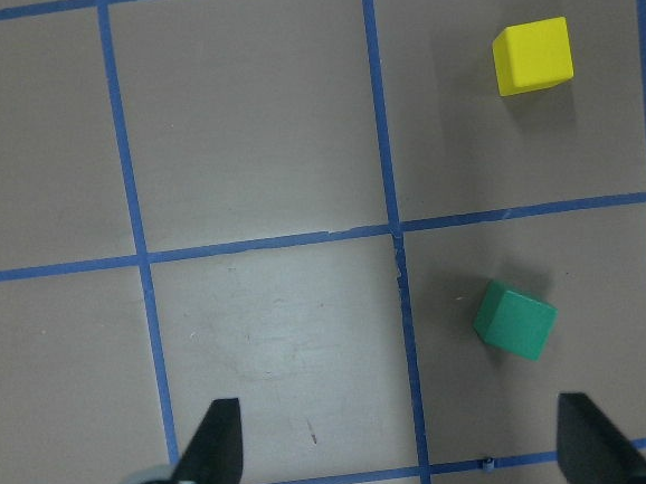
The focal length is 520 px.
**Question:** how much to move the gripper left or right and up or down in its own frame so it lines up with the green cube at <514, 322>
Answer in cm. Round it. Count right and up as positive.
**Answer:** 13, -6

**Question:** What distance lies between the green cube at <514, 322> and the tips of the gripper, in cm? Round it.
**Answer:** 31

